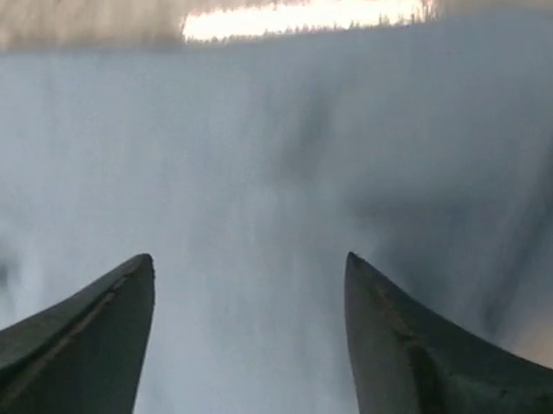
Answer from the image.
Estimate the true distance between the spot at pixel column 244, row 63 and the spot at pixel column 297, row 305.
The segment joining the spot at pixel column 244, row 63 and the spot at pixel column 297, row 305 has a length of 86 mm.
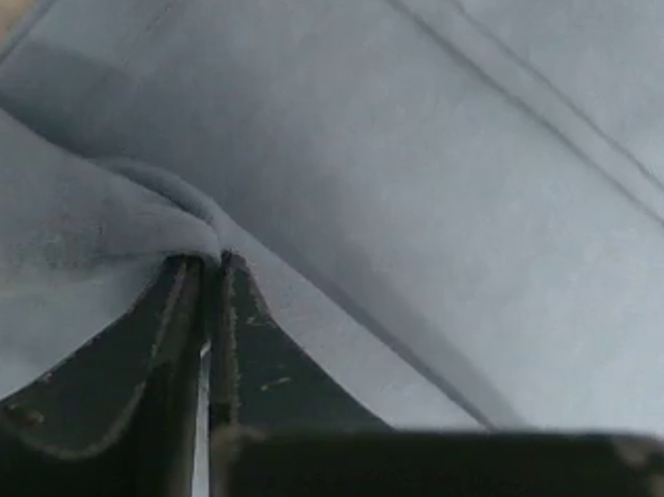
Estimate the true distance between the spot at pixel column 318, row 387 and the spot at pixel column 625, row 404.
The segment joining the spot at pixel column 318, row 387 and the spot at pixel column 625, row 404 has a length of 201 mm.
